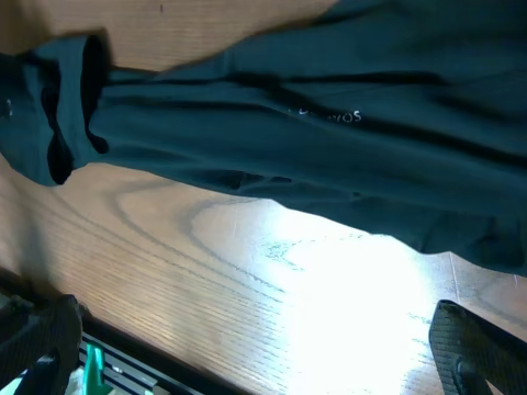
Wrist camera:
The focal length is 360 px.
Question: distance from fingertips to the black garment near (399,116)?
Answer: Measured from the fingertips, the black garment near (399,116) is 0.17 meters away.

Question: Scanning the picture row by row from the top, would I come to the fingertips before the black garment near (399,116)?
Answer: No.

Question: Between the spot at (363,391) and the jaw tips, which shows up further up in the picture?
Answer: The jaw tips are further up in the picture.

